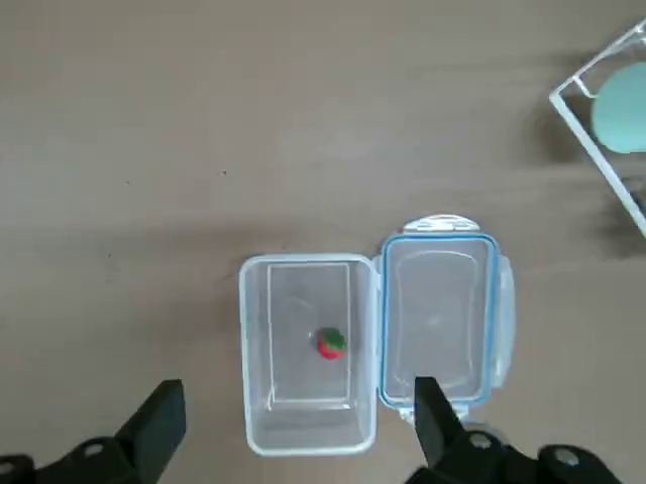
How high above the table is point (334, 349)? About 1.7 cm
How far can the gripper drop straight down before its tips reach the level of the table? About 27.8 cm
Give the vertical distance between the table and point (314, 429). About 2.8 cm
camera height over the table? About 42.5 cm
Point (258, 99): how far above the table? About 0.0 cm
